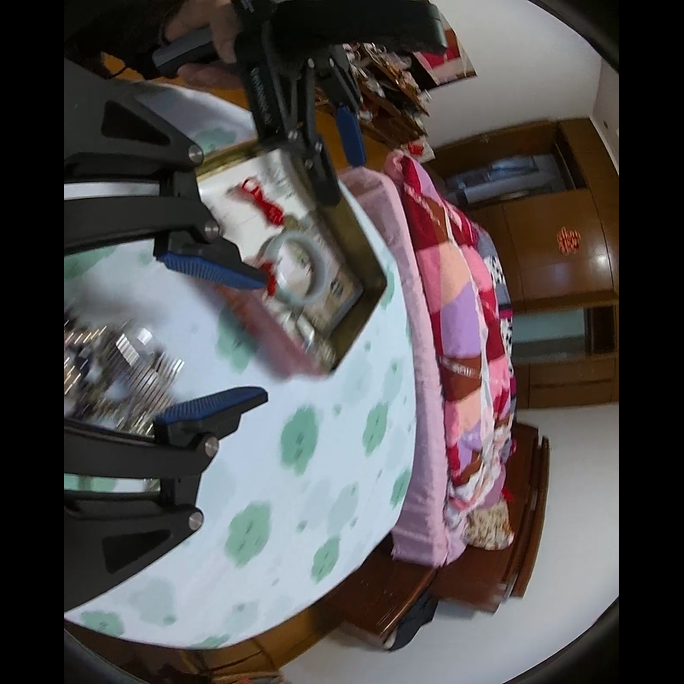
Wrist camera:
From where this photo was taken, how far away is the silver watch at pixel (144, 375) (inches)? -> Roughly 5.7 inches
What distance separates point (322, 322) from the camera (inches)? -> Roughly 10.7 inches
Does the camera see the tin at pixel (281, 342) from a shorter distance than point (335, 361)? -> Yes
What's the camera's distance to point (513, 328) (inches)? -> Roughly 126.1 inches
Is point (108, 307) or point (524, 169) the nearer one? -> Point (108, 307)
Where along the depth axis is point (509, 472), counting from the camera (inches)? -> Roughly 60.2 inches
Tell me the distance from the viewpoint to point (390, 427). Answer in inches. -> Roughly 13.3 inches
